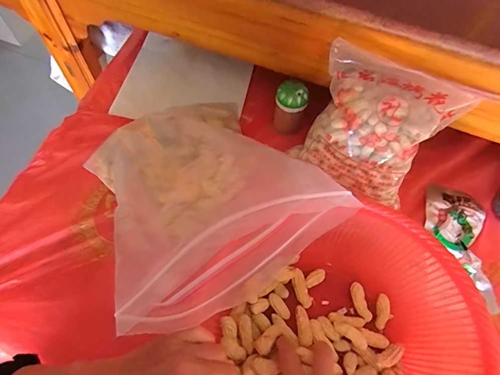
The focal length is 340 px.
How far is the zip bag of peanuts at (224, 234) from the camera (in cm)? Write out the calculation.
Edge pixels: (115, 252), (362, 205)
Actual size ≈ 29.2 cm
Size in pixels = √((362 − 115)² + (252 − 205)²) = 251 px
Depth = focal length × actual size ÷ size in pixels = 340 × 29.2 ÷ 251 = 39.6 cm
